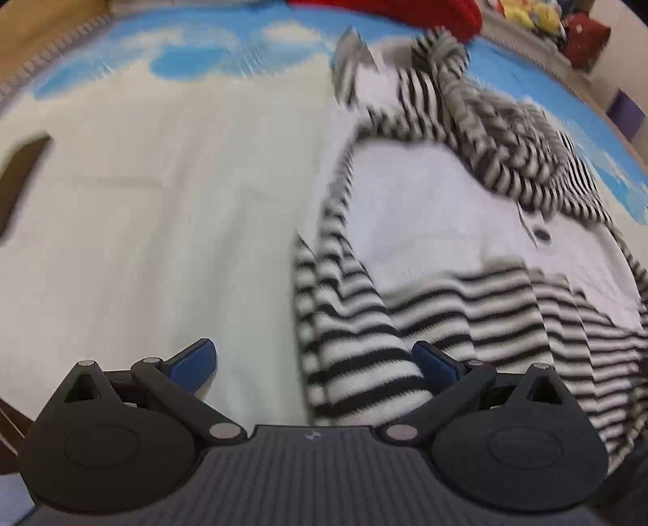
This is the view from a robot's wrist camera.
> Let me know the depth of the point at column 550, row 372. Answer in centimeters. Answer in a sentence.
Looking through the camera, the point at column 550, row 372 is about 7.5 cm away.
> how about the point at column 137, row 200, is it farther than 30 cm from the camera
no
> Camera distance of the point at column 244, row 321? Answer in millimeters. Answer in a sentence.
The point at column 244, row 321 sits 183 mm from the camera.
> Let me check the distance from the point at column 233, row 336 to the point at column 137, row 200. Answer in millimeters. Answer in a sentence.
Measured point to point, the point at column 233, row 336 and the point at column 137, row 200 are 149 mm apart.
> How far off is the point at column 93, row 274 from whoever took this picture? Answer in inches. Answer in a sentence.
Seen from the camera, the point at column 93, row 274 lies at a depth of 7.2 in.
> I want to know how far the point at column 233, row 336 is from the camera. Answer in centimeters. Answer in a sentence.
In camera coordinates, the point at column 233, row 336 has a depth of 17.7 cm.
